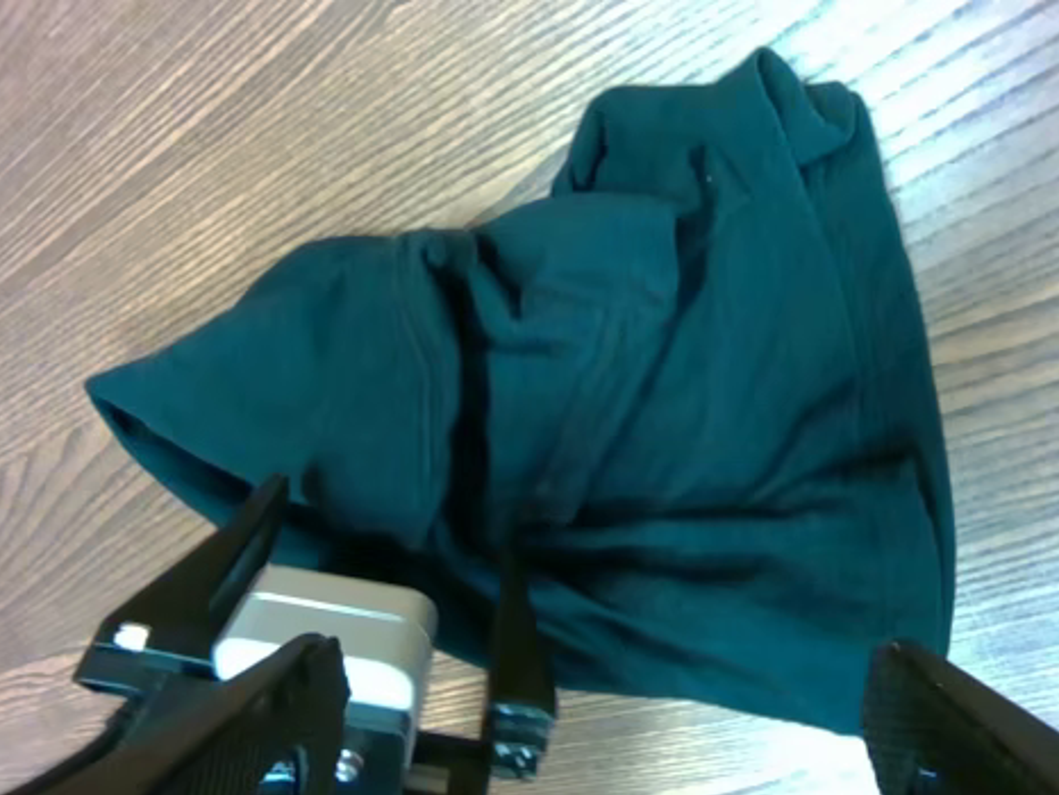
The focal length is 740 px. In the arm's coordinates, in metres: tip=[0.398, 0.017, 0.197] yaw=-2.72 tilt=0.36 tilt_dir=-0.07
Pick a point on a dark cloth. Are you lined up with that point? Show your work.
Dark cloth: pixel (601, 382)
Going straight down, the gripper lands at: (770, 369)
Offset right in the image ≈ -0.065 m
Offset up in the image ≈ -0.009 m
Image right, in the arm's axes = (cos(yaw), sin(yaw)) = (cos(-2.72), sin(-2.72)) = (-0.912, -0.409)
Image up, in the arm's axes = (-sin(yaw), cos(yaw)) = (0.409, -0.912)
Move = offset right × image right + offset up × image up = -0.065 × (-0.912, -0.409) + (-0.009) × (0.409, -0.912) = (0.056, 0.035) m
Target = tip + move = (0.398, 0.017) + (0.056, 0.035) = (0.454, 0.052) m
Distance to move = √(0.056² + 0.035²) = 0.066 m
Lined up (within 0.02 m)? 0.066 ≥ 0.02, so no
